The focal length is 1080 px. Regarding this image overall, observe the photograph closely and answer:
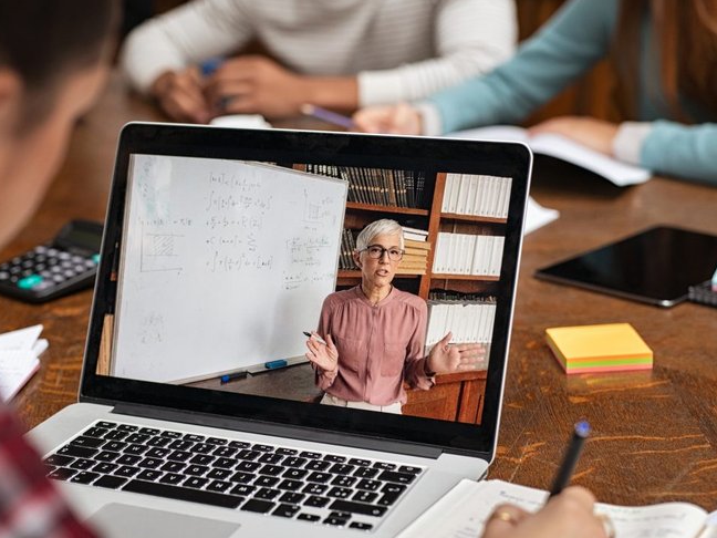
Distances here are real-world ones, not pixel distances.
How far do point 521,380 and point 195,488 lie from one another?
0.34 meters

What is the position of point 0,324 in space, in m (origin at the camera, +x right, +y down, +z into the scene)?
(-0.34, 0.05, 1.02)

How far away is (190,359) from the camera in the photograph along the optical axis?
805 millimetres

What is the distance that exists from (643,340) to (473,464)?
1.08 feet

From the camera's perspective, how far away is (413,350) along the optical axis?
29.8 inches

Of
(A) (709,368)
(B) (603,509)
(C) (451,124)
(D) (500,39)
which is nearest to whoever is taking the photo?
(B) (603,509)

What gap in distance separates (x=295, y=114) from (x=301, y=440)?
1187 millimetres

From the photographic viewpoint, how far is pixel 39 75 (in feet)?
1.43

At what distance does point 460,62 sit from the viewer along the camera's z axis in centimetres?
209

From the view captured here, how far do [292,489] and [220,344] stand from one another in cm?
15

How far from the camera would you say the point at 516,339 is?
101cm

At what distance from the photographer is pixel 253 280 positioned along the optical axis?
0.81 m

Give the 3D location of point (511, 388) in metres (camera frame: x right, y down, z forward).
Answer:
(0.13, 0.10, 0.91)

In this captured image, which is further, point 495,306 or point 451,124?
point 451,124

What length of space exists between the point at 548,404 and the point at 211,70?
1414 mm

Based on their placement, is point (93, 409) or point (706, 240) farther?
point (706, 240)

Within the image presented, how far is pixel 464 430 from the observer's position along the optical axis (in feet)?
2.46

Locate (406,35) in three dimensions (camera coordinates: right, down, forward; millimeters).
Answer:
(100, -487, 2288)

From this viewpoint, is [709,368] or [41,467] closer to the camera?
[41,467]

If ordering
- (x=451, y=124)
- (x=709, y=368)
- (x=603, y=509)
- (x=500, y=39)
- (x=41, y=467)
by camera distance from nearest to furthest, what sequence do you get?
(x=41, y=467), (x=603, y=509), (x=709, y=368), (x=451, y=124), (x=500, y=39)

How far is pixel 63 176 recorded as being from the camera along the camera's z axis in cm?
152

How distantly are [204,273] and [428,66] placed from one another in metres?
1.32

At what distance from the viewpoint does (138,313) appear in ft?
2.70
